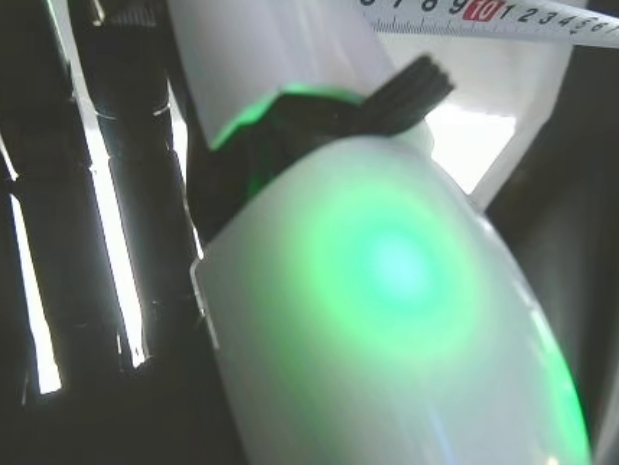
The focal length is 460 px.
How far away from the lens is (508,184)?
2.046 feet

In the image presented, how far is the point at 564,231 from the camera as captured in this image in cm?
74.2

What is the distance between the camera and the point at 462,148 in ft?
1.670

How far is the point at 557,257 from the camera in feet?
2.487
